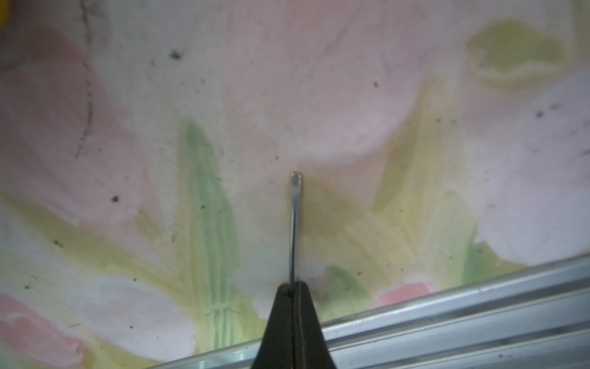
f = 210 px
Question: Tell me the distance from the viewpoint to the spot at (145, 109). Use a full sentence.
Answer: The depth of the spot at (145, 109) is 64 mm.

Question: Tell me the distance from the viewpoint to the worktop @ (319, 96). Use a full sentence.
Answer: The depth of the worktop @ (319, 96) is 61 mm.

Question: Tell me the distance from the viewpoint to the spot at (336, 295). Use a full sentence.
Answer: The depth of the spot at (336, 295) is 96 mm.

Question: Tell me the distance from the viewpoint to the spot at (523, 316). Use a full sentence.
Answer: The depth of the spot at (523, 316) is 96 mm.

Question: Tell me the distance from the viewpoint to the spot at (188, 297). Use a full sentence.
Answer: The depth of the spot at (188, 297) is 100 mm.

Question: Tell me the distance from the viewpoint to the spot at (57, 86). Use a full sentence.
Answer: The depth of the spot at (57, 86) is 63 mm.

